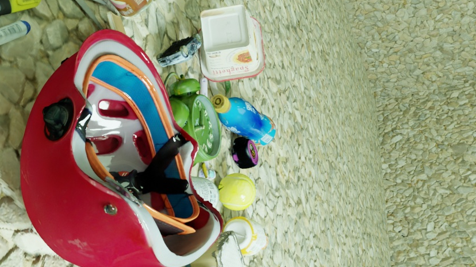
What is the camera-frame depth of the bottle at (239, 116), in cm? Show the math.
Opposite edges: (210, 100), (275, 134)
Real size across the line of sight ≈ 13.9 cm
Size in the image = √((275 - 210)² + (134 - 100)²) = 73 px
Focal length ≈ 530 px
Depth = focal length × real size / size in the image = 530 × 13.9 / 73 = 100.9 cm
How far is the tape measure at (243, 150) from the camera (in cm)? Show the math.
Opposite edges: (243, 136), (243, 168)
Real size across the line of sight ≈ 6.2 cm
Size in the image = 168 - 136 = 32 px
Depth = focal length × real size / size in the image = 530 × 6.2 / 32 = 102.7 cm
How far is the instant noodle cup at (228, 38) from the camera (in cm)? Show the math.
Opposite edges: (232, 5), (232, 80)
Real size across the line of sight ≈ 12.9 cm
Size in the image = 80 - 5 = 75 px
Depth = focal length × real size / size in the image = 530 × 12.9 / 75 = 91.2 cm
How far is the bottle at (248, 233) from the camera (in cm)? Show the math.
Opposite edges: (233, 217), (259, 251)
Real size across the line of sight ≈ 7.5 cm
Size in the image = √((259 - 233)² + (251 - 217)²) = 43 px
Depth = focal length × real size / size in the image = 530 × 7.5 / 43 = 92.4 cm
